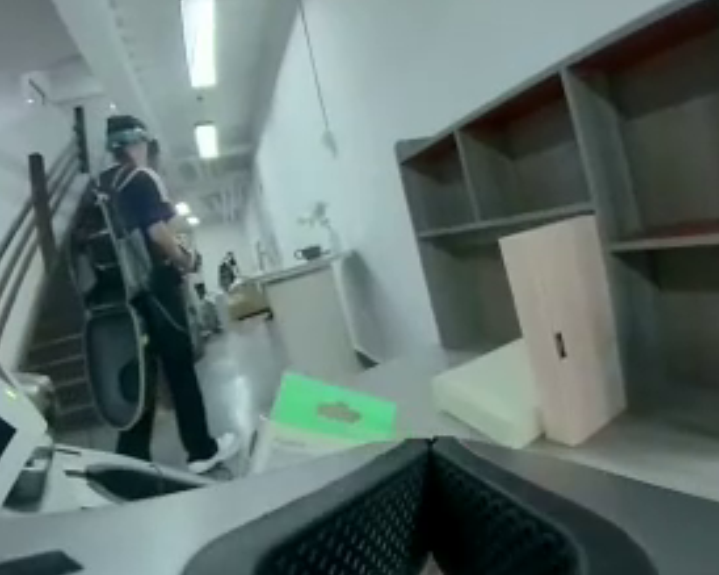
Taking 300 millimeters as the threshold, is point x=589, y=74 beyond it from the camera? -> Yes
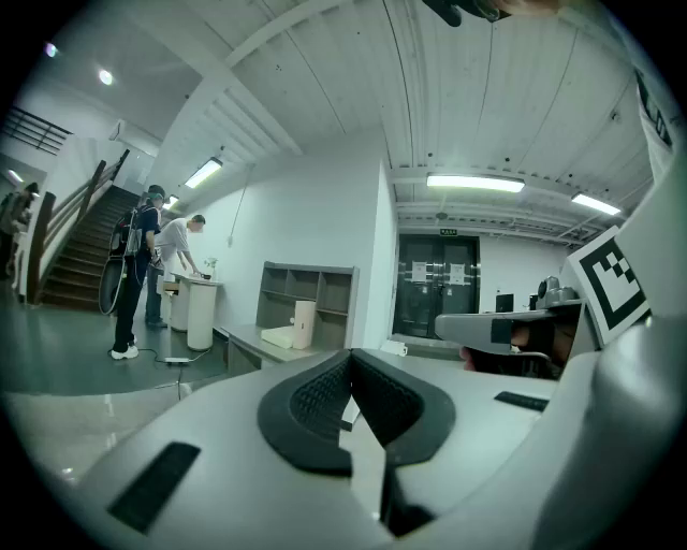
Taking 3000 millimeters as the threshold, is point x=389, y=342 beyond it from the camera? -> No
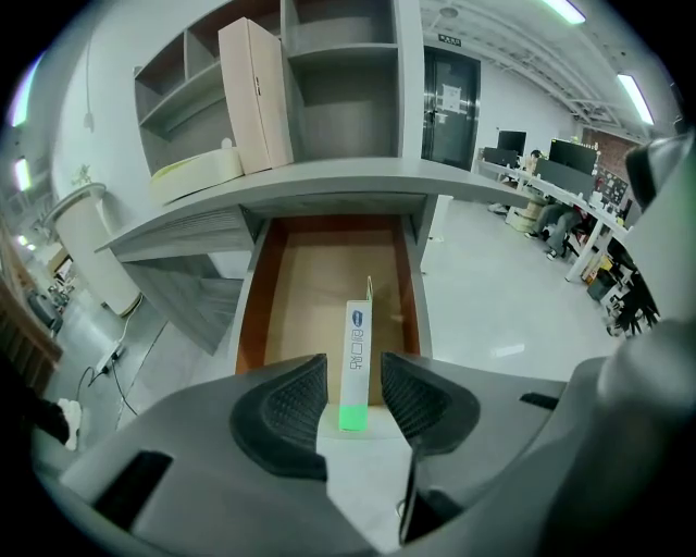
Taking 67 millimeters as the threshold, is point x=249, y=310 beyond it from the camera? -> Yes
